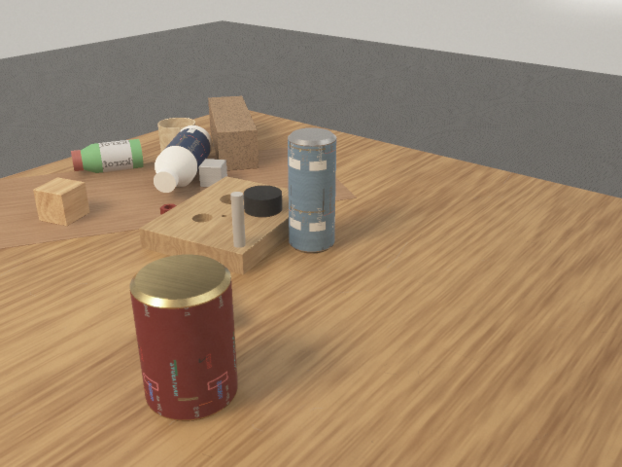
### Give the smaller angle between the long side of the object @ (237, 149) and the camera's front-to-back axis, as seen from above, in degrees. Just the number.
12

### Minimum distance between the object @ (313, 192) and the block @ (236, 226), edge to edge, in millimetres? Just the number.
7

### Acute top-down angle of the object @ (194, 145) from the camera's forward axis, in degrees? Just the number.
5

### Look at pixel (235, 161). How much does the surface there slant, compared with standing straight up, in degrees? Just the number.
0

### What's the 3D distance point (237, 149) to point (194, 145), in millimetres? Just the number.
66

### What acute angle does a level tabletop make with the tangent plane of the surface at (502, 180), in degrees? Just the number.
0

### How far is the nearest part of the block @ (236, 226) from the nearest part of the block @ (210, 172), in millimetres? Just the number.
21

